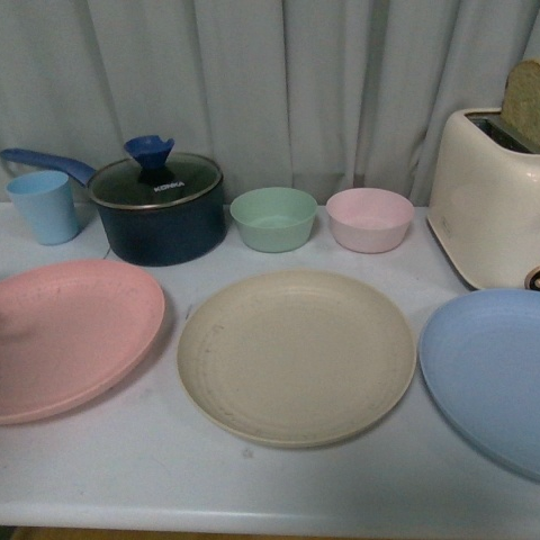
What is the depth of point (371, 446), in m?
0.357
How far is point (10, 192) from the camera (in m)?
0.568
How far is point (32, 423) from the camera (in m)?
0.358
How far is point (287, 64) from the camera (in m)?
0.564
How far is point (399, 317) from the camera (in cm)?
45.7
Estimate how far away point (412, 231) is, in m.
0.627
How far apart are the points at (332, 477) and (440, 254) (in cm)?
33.2
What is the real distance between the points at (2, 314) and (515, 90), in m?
0.636
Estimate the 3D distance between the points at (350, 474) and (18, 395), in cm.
30.8
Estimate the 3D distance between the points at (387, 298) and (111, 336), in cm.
30.1
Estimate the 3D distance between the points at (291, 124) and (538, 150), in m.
0.308
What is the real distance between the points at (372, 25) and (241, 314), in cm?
38.2
